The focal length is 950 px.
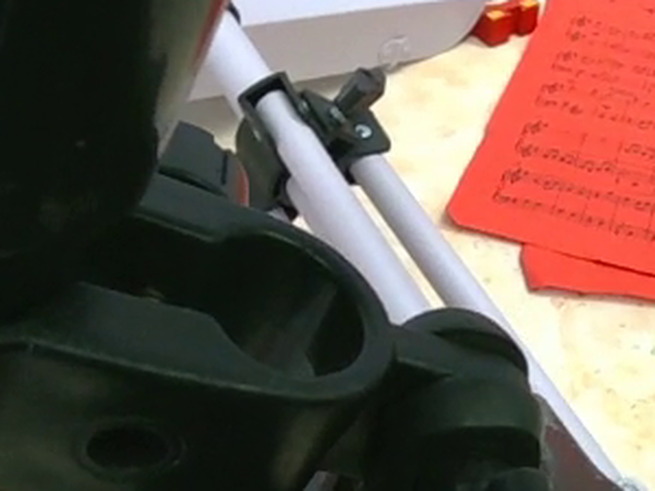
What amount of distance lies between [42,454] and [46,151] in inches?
1.07

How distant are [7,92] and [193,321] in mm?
26

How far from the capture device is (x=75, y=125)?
0.069m

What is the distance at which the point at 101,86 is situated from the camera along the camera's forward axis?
0.225ft

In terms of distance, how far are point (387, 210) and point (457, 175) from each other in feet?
0.547

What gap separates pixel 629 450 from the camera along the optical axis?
0.334 m

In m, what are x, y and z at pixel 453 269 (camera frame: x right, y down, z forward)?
(0.040, 0.008, 0.296)

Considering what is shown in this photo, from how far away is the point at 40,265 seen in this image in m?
0.074

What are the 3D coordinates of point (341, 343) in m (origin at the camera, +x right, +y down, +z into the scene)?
(0.002, 0.009, 0.091)

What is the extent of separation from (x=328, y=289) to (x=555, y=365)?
29.2 centimetres

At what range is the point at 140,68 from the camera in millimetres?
70

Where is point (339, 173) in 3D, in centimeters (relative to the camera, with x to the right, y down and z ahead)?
(0.5, -2.2, 29.1)

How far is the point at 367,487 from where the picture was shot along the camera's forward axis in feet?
0.331

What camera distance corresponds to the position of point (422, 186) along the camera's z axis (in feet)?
1.487

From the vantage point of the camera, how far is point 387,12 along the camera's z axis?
1.607 ft

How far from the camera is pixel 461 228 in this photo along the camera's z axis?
1.407ft
